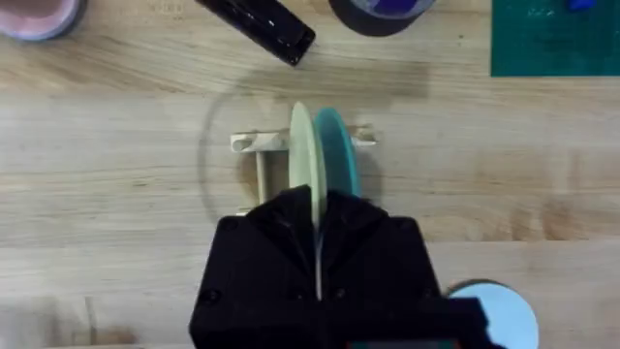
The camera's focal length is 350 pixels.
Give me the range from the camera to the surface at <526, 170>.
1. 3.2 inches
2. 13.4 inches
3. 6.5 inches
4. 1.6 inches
2
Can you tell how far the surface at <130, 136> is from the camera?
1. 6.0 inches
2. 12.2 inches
2
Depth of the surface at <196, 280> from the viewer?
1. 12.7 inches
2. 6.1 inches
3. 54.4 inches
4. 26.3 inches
1
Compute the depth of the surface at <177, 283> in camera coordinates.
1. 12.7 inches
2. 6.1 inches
1
